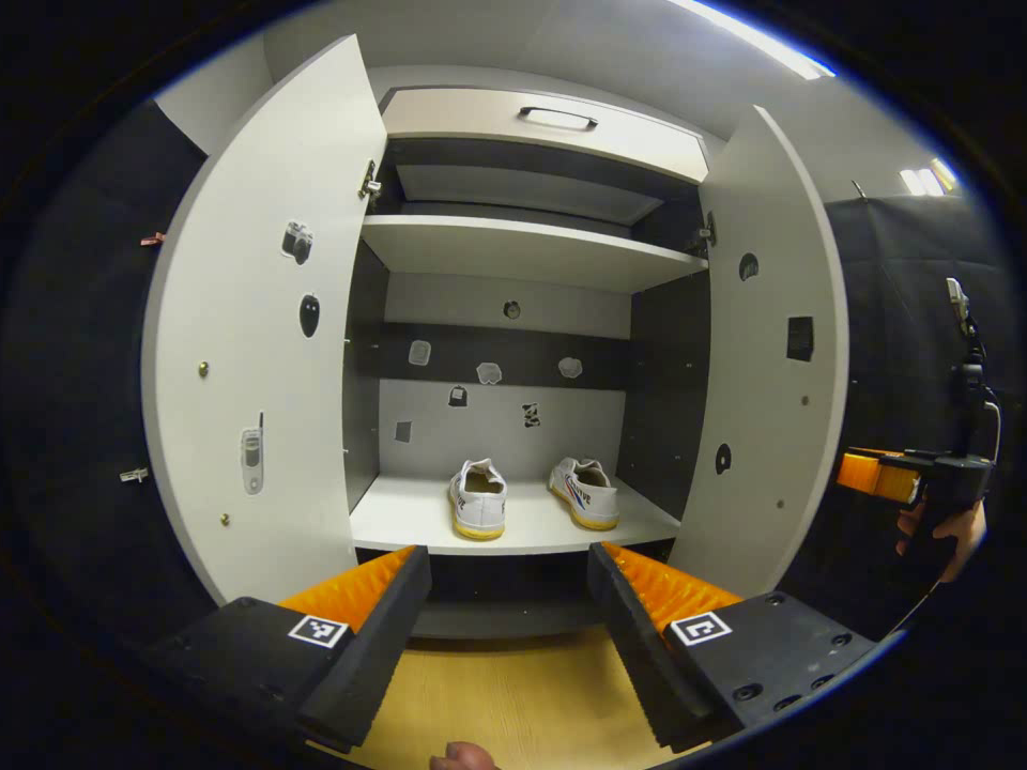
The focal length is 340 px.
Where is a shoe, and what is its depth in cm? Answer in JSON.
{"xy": [477, 514], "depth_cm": 41.8}
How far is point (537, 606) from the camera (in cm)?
47.4
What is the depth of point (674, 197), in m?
0.477
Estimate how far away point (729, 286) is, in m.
0.370
